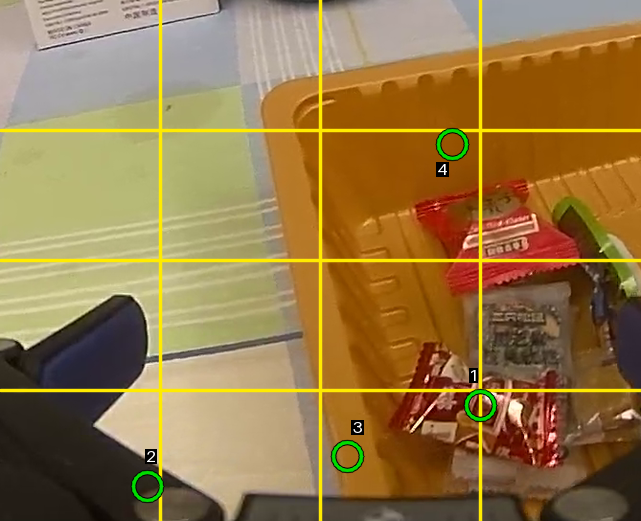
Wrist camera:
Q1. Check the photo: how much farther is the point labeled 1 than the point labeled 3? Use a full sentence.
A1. The range offset of the point labeled 1 beyond the point labeled 3 is 3.1 cm.

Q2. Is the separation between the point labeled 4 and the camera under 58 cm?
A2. yes

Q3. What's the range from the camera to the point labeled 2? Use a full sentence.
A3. The camera sees the point labeled 2 at a depth of 7.0 cm.

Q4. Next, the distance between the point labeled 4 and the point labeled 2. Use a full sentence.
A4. Going straight from the point labeled 4 to the point labeled 2 covers 26.5 cm.

